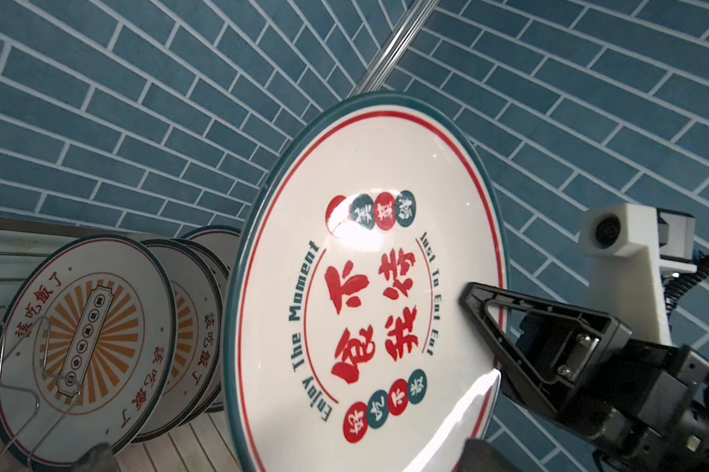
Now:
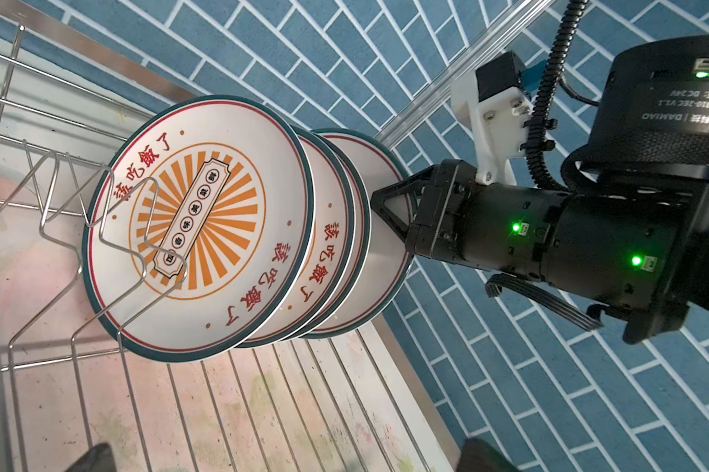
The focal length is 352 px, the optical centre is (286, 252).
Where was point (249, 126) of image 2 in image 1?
[124, 255]
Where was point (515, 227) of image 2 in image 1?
moved
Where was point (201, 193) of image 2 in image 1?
[92, 316]
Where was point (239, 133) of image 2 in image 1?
[117, 262]
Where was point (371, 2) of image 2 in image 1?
[237, 108]
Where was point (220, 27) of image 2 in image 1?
[108, 154]
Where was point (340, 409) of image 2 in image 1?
hidden
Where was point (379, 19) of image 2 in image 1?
[249, 118]
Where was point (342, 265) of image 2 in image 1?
[220, 348]
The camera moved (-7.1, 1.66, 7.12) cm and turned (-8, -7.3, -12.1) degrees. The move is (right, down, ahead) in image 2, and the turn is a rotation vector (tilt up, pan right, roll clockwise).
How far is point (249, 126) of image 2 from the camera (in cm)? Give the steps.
Match in image 1: (124, 255)
Lens distortion: small, but non-square pixels can throw off triangulation
Estimated depth ≈ 25.8 cm
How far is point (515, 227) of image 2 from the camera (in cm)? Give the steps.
Match in image 1: it moved, so can't triangulate
Estimated depth ≈ 20.1 cm
